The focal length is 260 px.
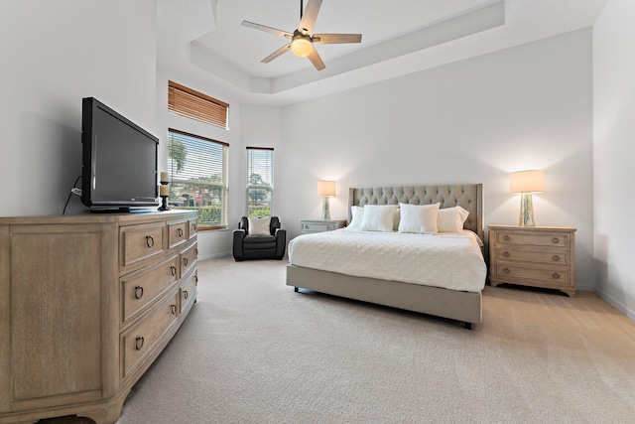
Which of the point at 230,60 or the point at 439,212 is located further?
the point at 230,60

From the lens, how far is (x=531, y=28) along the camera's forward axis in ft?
11.0

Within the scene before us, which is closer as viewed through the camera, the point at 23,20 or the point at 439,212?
the point at 23,20

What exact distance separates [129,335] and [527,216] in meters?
4.34

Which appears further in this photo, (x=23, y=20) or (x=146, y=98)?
(x=146, y=98)

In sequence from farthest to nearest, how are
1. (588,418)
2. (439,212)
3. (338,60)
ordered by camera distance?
(338,60), (439,212), (588,418)

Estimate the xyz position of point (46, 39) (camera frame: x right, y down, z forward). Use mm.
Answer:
(-1591, -1012, 1552)

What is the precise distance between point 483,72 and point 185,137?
5071mm

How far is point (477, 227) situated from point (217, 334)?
12.4 ft

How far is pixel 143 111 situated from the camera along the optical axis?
2705mm

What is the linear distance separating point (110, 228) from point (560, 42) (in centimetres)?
529

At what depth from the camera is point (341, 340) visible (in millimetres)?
2086

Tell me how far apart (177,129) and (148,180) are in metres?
2.68

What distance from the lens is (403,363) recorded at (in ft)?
5.75

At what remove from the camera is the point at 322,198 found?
5.57 meters

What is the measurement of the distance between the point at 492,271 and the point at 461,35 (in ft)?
10.4

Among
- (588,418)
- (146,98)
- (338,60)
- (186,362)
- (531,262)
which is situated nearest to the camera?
(588,418)

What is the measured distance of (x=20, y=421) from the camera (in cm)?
116

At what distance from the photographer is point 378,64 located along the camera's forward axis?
425 cm

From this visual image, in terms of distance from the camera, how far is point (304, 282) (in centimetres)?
315

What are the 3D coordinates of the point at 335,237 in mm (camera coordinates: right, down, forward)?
(216, 303, 3113)

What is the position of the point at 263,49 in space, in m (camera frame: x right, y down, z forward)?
(-0.90, -2.72, 4.42)

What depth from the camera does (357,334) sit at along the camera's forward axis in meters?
2.19
